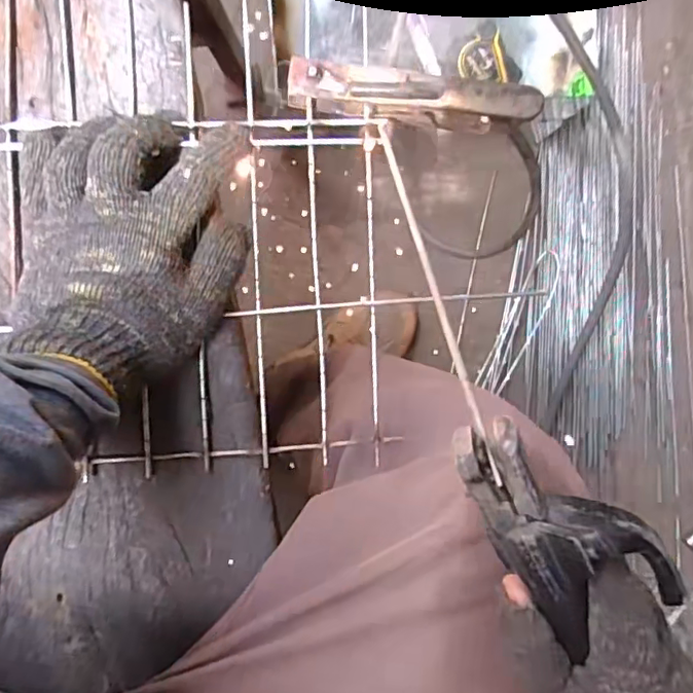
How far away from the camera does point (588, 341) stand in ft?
2.689

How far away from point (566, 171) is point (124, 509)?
28.23 inches

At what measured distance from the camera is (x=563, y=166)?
815 millimetres

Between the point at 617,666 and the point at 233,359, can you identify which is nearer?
the point at 617,666

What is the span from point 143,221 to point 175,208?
20 mm

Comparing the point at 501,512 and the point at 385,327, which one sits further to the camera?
the point at 385,327

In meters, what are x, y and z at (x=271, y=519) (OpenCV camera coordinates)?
(-0.050, 0.116, 0.393)

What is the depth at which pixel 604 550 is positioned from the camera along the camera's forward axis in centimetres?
25.4

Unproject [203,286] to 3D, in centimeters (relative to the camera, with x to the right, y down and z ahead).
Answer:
(-8.6, -3.6, 35.0)

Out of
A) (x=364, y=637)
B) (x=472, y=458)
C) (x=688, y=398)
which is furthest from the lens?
(x=688, y=398)

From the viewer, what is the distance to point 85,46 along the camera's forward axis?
381 mm

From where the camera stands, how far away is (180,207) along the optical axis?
349mm

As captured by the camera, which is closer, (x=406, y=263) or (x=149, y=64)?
(x=149, y=64)

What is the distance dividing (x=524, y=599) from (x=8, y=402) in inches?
9.82

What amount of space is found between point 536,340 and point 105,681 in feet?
2.129

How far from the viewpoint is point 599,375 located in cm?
83.6

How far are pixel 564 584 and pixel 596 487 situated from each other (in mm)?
649

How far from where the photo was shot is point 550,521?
249 mm

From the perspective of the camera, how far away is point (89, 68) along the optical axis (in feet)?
1.251

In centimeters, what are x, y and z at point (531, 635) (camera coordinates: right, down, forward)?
(8.7, 13.7, 27.7)

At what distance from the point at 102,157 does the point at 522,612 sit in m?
0.325

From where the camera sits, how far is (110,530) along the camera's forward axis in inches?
15.05

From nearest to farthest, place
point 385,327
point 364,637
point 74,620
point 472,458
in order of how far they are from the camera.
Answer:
point 472,458, point 364,637, point 74,620, point 385,327
